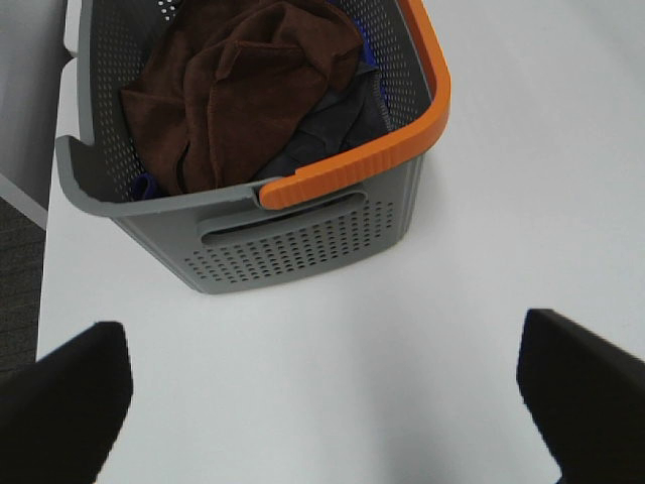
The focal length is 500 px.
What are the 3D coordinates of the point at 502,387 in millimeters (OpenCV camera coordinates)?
(150, 138, 413)

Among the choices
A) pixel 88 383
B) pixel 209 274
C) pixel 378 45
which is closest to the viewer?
pixel 88 383

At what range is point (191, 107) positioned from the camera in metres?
0.466

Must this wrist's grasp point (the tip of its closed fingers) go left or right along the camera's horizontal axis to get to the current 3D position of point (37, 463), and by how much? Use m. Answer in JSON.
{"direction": "left", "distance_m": 0.047}

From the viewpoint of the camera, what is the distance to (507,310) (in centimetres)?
44.1

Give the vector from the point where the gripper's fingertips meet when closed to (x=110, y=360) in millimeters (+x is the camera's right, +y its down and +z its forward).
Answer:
(-46, -1, -11)

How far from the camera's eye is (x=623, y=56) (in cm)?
55.6

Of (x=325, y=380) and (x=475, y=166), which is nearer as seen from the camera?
(x=325, y=380)

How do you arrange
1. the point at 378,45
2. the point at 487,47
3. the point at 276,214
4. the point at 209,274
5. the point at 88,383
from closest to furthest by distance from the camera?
1. the point at 88,383
2. the point at 276,214
3. the point at 209,274
4. the point at 378,45
5. the point at 487,47

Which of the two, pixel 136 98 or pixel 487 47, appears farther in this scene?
pixel 487 47

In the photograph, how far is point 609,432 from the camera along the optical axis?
8.9 centimetres

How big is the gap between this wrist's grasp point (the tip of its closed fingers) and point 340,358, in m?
0.329

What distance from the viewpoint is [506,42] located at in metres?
0.582

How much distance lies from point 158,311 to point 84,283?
0.086 metres

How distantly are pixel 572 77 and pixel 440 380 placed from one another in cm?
36.4

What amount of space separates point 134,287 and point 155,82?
211mm

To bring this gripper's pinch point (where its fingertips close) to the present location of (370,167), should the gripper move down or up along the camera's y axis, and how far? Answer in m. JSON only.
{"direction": "up", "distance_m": 0.065}

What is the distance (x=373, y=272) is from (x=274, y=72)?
0.212m

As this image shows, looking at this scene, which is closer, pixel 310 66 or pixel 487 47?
pixel 310 66

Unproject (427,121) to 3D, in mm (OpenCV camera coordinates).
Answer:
(66, -61, 307)

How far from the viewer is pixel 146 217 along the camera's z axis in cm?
31.4

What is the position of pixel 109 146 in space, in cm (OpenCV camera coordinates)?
(-17.0, -5.9, 40.2)

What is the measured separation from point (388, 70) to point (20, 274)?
1.227 meters

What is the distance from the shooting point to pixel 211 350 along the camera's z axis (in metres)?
0.452

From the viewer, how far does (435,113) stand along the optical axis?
12.17 inches

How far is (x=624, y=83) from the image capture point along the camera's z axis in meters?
0.539

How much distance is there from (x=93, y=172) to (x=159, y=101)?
0.438 ft
